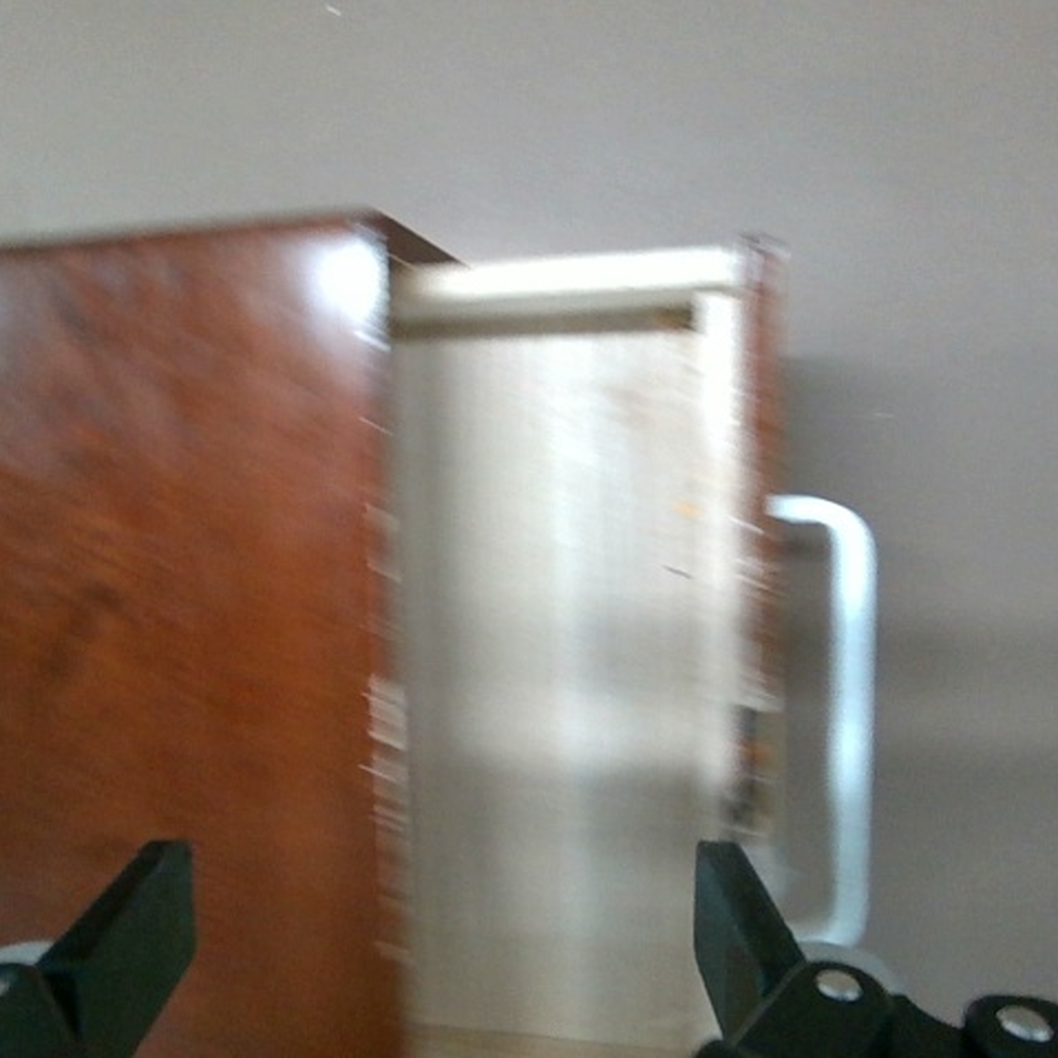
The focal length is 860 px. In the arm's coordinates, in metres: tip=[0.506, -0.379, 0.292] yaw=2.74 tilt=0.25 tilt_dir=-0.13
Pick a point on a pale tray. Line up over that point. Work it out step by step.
Pale tray: at (559, 659)
Spot straight below the gripper: (573, 640)
Gap right in the picture ≈ -0.005 m
Gap up in the picture ≈ -0.006 m
Picture right, in the arm's axes = (cos(yaw), sin(yaw)) = (cos(2.74), sin(2.74)) = (-0.920, 0.391)
Picture up, in the arm's axes = (-sin(yaw), cos(yaw)) = (-0.391, -0.920)
Move = gap right × picture right + gap up × picture up = -0.005 × (-0.920, 0.391) + (-0.006) × (-0.391, -0.920) = (0.007, 0.004) m
Goal = tip + move = (0.506, -0.379) + (0.007, 0.004) = (0.513, -0.375) m
Length of the move = √(0.007² + 0.004²) = 0.008 m
Lined up already (within 0.02 m)? 0.008 < 0.02, so yes
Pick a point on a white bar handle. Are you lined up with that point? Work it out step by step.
White bar handle: at (847, 705)
Spot straight below the gripper: (573, 640)
Gap right in the picture ≈ 0.117 m
Gap up in the picture ≈ -0.066 m
Picture right, in the arm's axes = (cos(yaw), sin(yaw)) = (cos(2.74), sin(2.74)) = (-0.920, 0.391)
Picture up, in the arm's axes = (-sin(yaw), cos(yaw)) = (-0.391, -0.920)
Move = gap right × picture right + gap up × picture up = 0.117 × (-0.920, 0.391) + (-0.066) × (-0.391, -0.920) = (-0.082, 0.106) m
Goal = tip + move = (0.506, -0.379) + (-0.082, 0.106) = (0.424, -0.273) m
Length of the move = √((-0.082)² + 0.106²) = 0.134 m
Lined up (within 0.02 m)? 0.134 ≥ 0.02, so no
